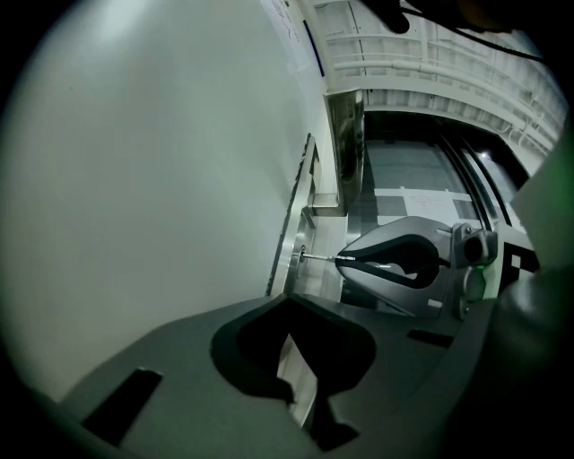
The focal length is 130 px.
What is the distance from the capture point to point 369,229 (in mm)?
613

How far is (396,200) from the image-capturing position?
62.3cm

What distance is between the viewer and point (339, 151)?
0.094 metres

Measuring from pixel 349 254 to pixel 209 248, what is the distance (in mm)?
116

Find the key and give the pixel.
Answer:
(323, 258)

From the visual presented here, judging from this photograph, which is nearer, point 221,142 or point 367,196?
point 221,142

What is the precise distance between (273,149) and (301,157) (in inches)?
3.20

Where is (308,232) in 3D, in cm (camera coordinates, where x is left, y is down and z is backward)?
(-2.7, 0.6, -16.6)

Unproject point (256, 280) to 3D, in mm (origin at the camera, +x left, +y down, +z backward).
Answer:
(23, 40, -98)

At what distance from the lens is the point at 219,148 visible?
0.061 meters

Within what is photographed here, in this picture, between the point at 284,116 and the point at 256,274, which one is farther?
the point at 284,116

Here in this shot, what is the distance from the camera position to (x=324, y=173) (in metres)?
0.270

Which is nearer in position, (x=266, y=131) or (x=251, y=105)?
(x=251, y=105)

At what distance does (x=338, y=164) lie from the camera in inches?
4.13

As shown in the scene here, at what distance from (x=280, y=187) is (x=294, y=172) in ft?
0.145

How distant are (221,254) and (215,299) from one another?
0.085 feet

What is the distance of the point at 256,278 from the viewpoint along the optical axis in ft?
0.324

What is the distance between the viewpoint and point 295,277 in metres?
0.134
